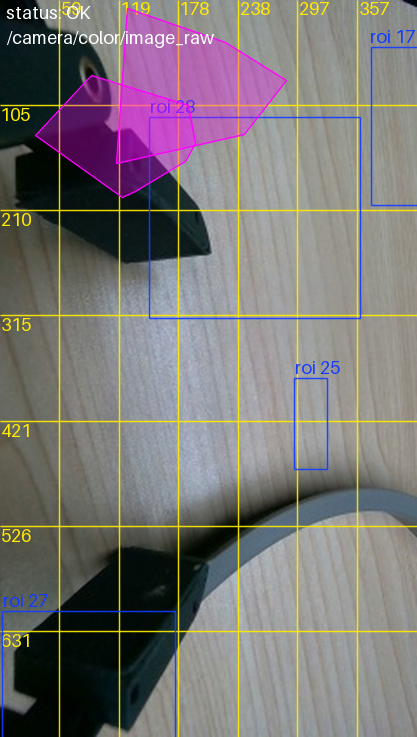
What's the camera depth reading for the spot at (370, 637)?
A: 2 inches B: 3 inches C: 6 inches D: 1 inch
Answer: C
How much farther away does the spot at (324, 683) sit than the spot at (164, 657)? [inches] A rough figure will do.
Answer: 3 inches
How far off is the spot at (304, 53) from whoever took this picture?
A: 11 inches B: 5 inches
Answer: B
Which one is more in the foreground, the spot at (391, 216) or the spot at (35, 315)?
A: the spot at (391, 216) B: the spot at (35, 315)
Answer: B
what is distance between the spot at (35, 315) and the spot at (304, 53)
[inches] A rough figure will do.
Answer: 5 inches
